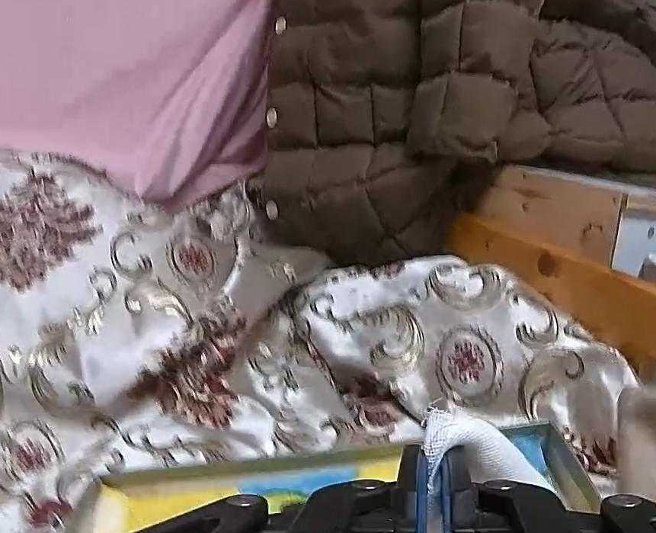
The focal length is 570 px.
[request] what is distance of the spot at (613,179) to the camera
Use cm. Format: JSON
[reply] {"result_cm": 63.0}
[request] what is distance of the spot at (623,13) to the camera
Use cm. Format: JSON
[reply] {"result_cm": 71.7}
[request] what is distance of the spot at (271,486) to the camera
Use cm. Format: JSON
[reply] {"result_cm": 40.6}
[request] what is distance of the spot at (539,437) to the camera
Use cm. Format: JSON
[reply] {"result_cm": 38.8}
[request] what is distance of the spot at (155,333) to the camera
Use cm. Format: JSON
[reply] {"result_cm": 56.1}
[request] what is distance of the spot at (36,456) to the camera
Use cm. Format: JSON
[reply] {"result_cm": 46.8}
